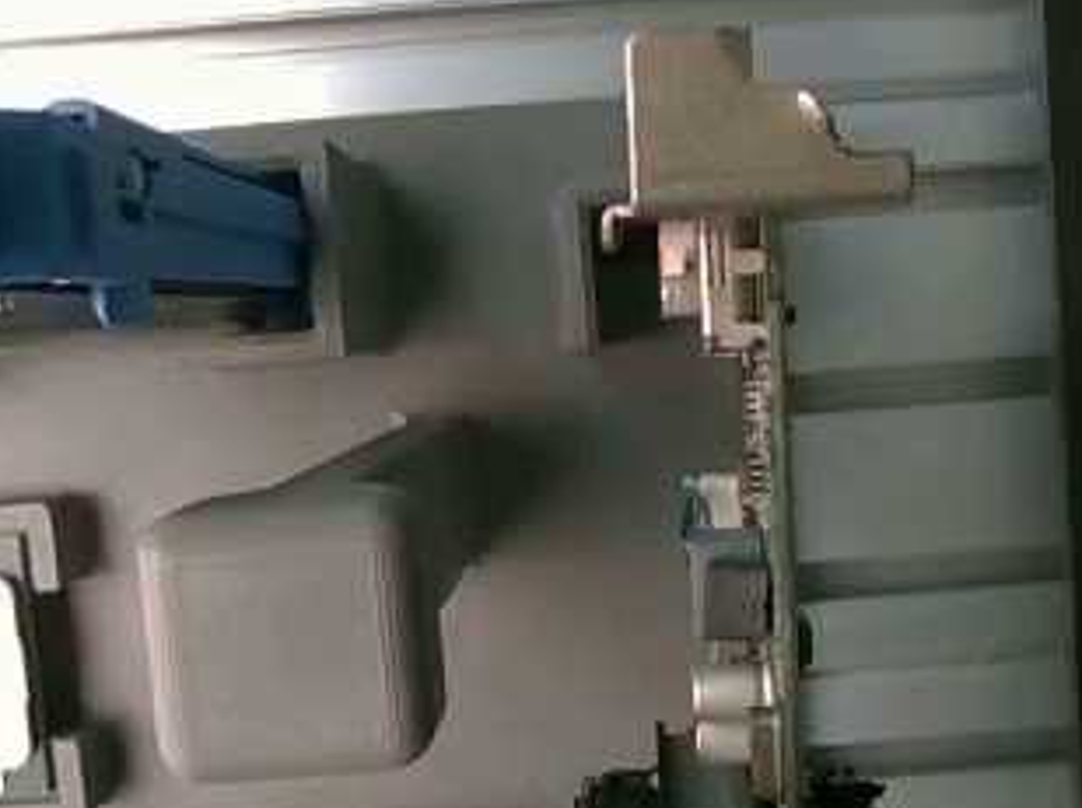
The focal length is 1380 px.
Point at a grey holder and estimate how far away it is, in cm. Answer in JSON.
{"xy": [295, 596], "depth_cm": 14.1}
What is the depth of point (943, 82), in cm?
28.1
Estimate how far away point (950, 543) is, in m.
0.290
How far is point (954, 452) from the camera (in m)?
0.288
